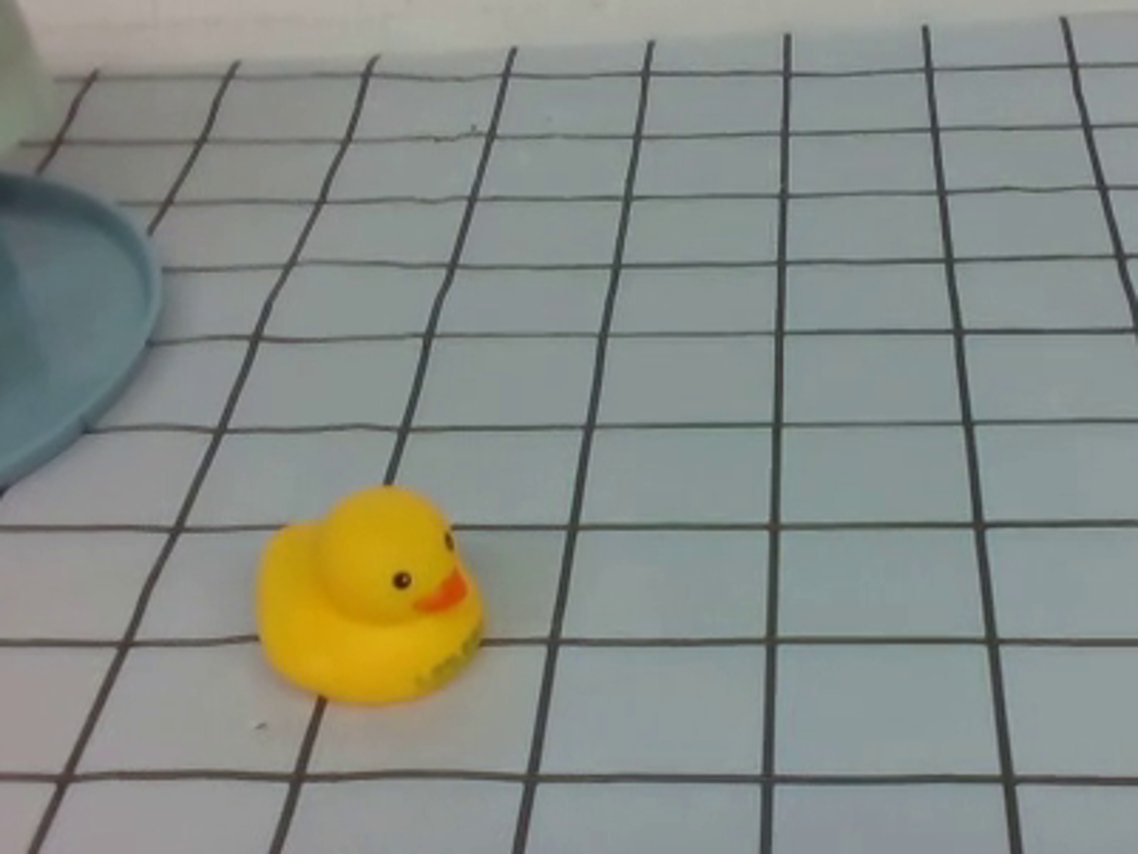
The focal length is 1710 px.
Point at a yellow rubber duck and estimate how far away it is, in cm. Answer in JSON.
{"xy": [370, 600], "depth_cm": 29.5}
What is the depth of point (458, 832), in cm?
28.4
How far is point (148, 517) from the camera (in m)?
0.34
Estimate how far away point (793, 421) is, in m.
0.36
